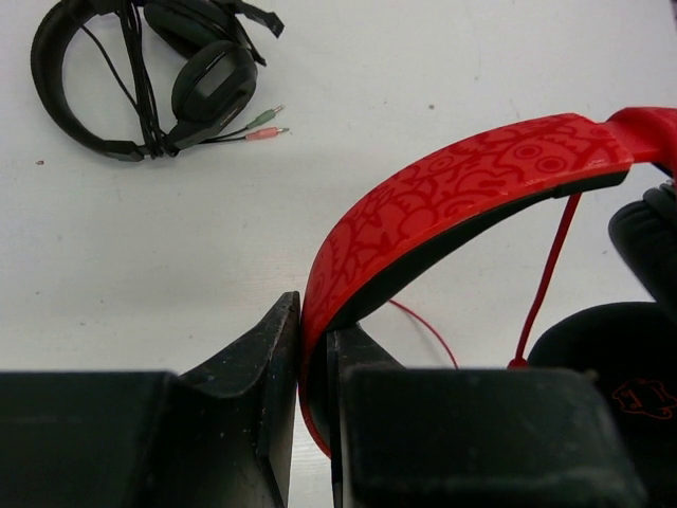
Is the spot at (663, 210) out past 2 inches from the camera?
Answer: Yes.
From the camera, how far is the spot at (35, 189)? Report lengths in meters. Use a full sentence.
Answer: The spot at (35, 189) lies at roughly 0.382 meters from the camera.
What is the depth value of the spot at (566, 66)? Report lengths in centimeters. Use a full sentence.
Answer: The distance between the lens and the spot at (566, 66) is 52.5 centimeters.
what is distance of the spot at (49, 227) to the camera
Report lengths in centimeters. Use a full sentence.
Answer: The camera sees the spot at (49, 227) at a depth of 37.9 centimeters.
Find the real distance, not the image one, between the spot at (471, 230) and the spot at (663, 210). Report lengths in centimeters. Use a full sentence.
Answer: The vector from the spot at (471, 230) to the spot at (663, 210) has a length of 6.9 centimeters.
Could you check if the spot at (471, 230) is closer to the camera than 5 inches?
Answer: Yes.
